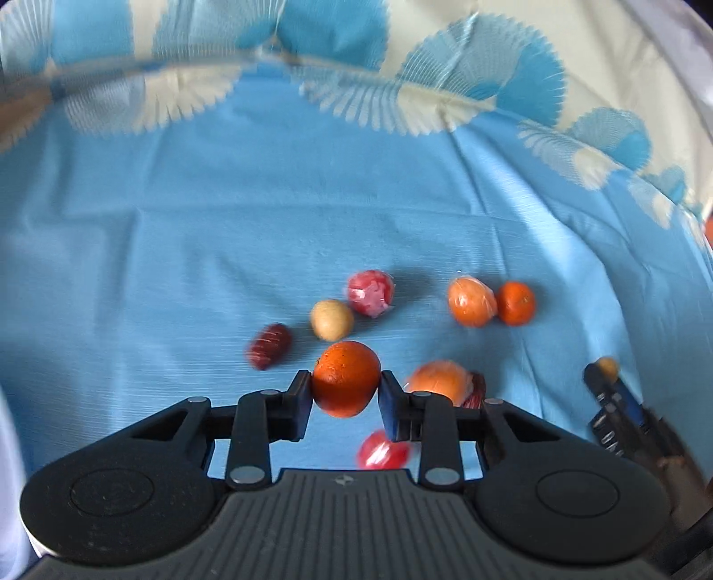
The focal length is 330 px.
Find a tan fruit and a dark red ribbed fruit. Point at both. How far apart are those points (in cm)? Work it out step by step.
Tan fruit: at (332, 319), depth ~ 20.7 cm
Dark red ribbed fruit: at (270, 346), depth ~ 19.8 cm
Gap in the image plane ~ 4.1 cm
Depth gap = 20.7 - 19.8 = 0.9 cm
Distance = sqrt(gap in the image plane**2 + depth gap**2) = sqrt(4.1**2 + 0.9**2) = 4.2 cm
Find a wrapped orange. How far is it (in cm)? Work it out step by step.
Position in the image: (471, 301)
Edges: (471, 276), (474, 327)
Size in pixels = sqrt((474 - 471)**2 + (327 - 276)**2) = 51 px
Physical size ~ 3.8 cm
Distance = focal length * physical size / size in pixels = 330 * 3.8 / 51 = 24.6 cm
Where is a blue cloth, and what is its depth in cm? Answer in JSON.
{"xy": [178, 250], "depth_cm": 22.2}
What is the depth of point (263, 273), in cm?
22.9
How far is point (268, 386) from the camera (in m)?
0.20
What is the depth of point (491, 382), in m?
0.23
